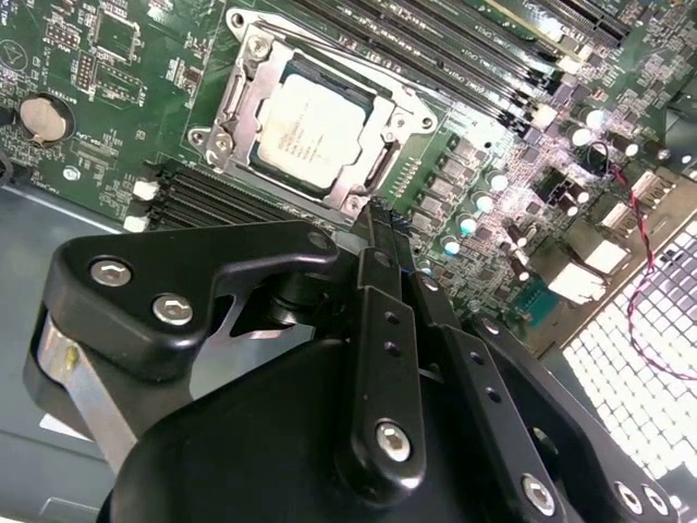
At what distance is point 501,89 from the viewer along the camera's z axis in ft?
0.63

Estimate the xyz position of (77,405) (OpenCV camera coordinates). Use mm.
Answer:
(-46, 25, 73)

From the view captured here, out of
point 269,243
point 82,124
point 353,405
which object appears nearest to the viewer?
point 353,405

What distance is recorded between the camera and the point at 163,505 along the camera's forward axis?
4.9 centimetres

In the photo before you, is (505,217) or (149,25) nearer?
(149,25)

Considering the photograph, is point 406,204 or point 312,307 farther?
point 406,204

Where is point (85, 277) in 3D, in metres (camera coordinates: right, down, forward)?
(-0.042, 0.003, 0.069)

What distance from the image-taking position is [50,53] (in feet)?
0.62

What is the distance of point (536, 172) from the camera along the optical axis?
0.702ft

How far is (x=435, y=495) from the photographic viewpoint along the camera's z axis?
0.07 m

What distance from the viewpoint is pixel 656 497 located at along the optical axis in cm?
8.0

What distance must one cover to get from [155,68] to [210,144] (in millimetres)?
40

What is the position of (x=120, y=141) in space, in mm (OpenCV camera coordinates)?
(-110, -57, 208)

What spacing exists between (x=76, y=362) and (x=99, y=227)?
17.8 cm

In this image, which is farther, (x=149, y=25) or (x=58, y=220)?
(x=58, y=220)

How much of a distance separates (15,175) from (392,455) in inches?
9.31

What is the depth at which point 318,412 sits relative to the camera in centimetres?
7.0

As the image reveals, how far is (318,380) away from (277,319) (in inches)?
1.32

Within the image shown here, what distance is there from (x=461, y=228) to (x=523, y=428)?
0.15 m

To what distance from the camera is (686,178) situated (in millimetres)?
195

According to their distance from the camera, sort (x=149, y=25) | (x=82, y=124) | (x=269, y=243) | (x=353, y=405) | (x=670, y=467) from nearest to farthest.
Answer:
(x=353, y=405) < (x=269, y=243) < (x=670, y=467) < (x=149, y=25) < (x=82, y=124)

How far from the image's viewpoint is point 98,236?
3.05 inches
